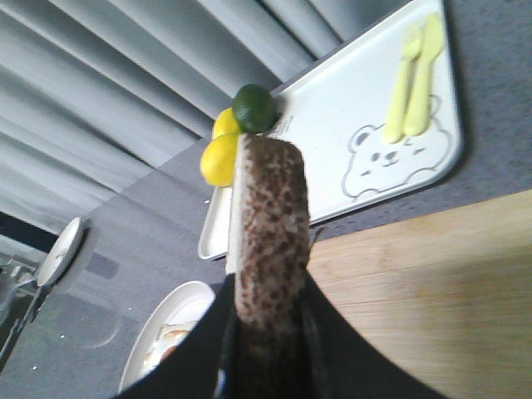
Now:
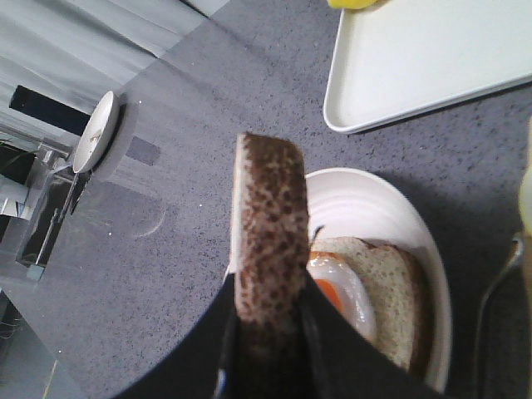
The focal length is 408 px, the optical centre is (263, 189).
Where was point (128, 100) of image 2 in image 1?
[92, 225]
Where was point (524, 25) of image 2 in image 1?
hidden
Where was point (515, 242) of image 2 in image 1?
hidden
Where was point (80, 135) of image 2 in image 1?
[47, 252]
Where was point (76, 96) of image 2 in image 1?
[49, 219]
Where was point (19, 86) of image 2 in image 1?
[1, 212]
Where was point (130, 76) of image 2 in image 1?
[95, 205]
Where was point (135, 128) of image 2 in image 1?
[95, 247]
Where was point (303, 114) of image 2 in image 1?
[194, 245]
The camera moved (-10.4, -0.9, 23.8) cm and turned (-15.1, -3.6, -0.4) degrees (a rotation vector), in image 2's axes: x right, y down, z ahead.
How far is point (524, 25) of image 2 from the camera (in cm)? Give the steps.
In image 1: hidden, so can't triangulate
Depth ~ 24.4 cm
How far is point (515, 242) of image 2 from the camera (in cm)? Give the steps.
In image 1: hidden, so can't triangulate
Depth ~ 20.1 cm
